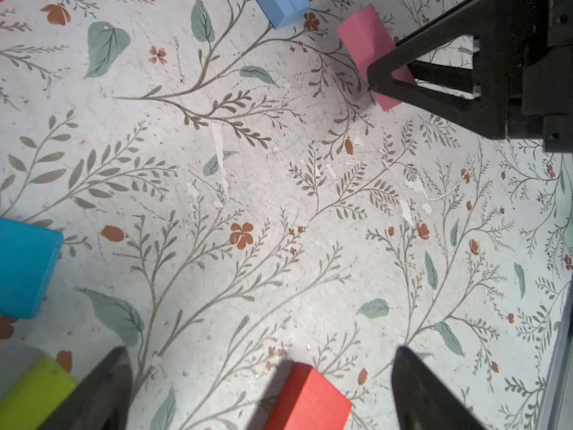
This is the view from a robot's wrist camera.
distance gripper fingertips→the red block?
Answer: 8.0 centimetres
